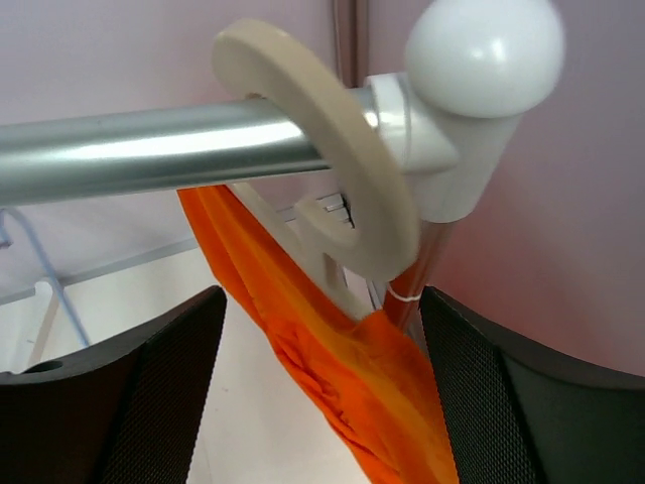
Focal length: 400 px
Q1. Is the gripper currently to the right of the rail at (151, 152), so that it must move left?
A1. Yes

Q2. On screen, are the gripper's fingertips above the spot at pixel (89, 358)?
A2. Yes

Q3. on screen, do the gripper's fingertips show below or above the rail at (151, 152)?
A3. Below

